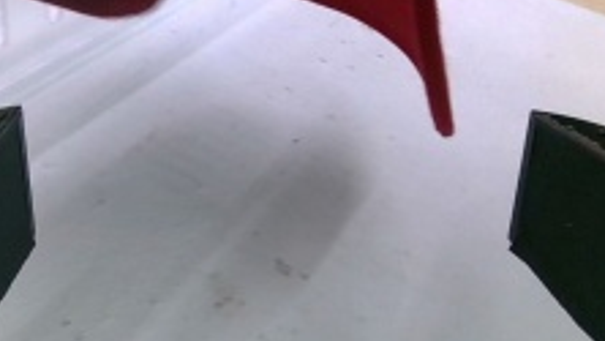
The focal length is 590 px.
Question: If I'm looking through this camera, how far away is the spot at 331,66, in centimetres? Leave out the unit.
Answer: 39

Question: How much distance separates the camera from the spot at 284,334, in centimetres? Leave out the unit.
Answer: 25

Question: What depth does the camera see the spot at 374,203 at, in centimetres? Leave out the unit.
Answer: 31

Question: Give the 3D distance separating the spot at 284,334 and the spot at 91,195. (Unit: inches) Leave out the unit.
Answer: 4

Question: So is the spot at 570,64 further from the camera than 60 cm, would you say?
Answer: no

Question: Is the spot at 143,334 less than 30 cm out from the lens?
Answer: yes

